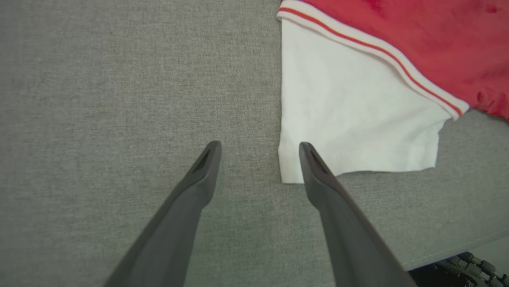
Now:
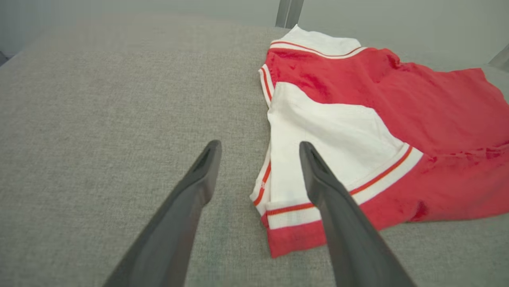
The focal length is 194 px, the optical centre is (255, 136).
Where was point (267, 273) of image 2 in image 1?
[245, 163]
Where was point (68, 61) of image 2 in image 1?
out of view
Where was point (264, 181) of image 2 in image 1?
moved
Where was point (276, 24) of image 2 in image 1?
out of view
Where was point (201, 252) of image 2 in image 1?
[169, 148]
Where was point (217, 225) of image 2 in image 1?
[185, 120]
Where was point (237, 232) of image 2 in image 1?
[210, 126]
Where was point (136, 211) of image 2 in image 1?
[85, 110]
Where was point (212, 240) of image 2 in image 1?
[181, 135]
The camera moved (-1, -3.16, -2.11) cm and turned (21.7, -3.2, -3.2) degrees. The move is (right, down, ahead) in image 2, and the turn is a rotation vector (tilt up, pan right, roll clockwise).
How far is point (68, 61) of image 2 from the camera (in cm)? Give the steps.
Match in image 1: out of view, so can't triangulate
Depth by eye: about 22.8 cm
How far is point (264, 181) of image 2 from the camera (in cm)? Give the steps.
Match in image 1: it moved, so can't triangulate
Depth by eye: about 14.9 cm
